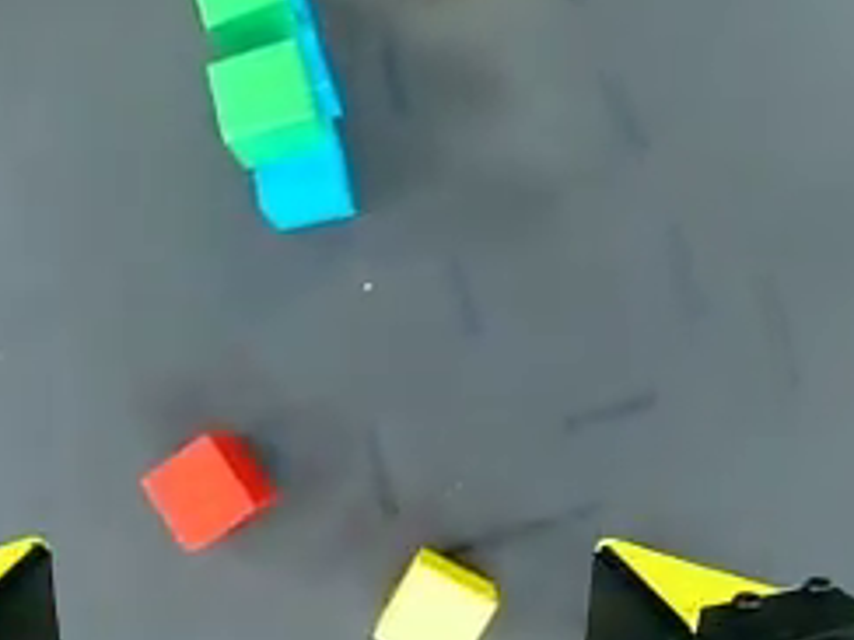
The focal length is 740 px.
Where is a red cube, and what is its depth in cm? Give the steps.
Pixel: (211, 484)
Endpoints: (181, 448), (233, 527)
Apparent size = √((233 - 181)² + (527 - 448)²) = 95 px
True size ≈ 3.2 cm
Distance from the camera = focal length × true size / apparent size = 740 × 3.2 / 95 = 24.9 cm
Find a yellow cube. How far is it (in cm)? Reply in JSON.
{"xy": [439, 613], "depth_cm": 22.1}
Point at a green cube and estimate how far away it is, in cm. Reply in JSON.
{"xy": [243, 5], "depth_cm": 23.4}
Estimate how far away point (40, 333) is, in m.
0.287
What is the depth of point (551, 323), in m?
0.263
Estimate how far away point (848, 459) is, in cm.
23.8
